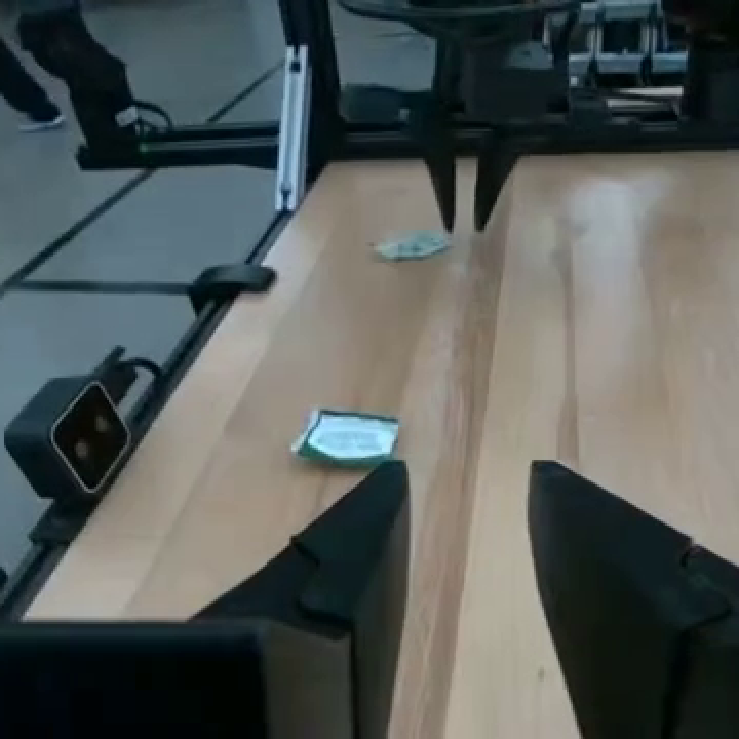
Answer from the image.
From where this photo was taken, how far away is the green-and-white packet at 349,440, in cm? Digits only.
33.9

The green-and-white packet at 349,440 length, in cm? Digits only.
5.0

